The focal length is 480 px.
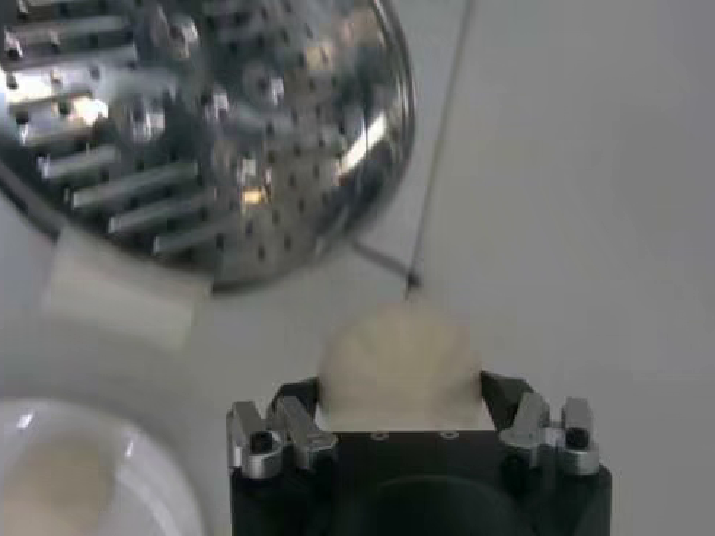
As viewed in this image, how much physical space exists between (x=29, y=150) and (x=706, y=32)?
0.778 meters

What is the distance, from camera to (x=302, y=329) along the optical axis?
53.9cm

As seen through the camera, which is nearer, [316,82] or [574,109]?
[316,82]

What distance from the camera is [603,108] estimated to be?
605 millimetres

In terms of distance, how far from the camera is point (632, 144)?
616 mm

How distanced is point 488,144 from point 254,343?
1.263 feet

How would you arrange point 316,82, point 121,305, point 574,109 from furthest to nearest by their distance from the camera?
point 574,109 → point 316,82 → point 121,305

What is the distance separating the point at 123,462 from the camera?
42.7 centimetres

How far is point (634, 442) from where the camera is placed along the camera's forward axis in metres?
0.669

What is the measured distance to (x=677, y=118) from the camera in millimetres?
633

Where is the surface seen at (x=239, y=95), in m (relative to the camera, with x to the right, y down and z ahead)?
(-0.093, -0.136, 0.386)

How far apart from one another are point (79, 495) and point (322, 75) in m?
0.416

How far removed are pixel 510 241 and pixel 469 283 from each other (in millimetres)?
78

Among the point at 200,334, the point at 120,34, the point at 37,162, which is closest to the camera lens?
the point at 37,162

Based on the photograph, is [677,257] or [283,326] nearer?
[283,326]

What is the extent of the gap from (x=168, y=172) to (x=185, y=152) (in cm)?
2.1

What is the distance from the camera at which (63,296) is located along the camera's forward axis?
0.271 metres

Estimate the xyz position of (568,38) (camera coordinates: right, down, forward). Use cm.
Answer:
(26.5, -28.7, 59.1)

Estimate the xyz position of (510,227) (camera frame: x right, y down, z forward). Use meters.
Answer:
(0.204, -0.053, 0.631)

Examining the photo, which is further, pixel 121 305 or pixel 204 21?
pixel 204 21

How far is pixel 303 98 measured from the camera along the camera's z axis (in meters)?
0.409

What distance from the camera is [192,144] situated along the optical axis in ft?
1.196

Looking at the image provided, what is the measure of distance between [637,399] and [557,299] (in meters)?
0.201
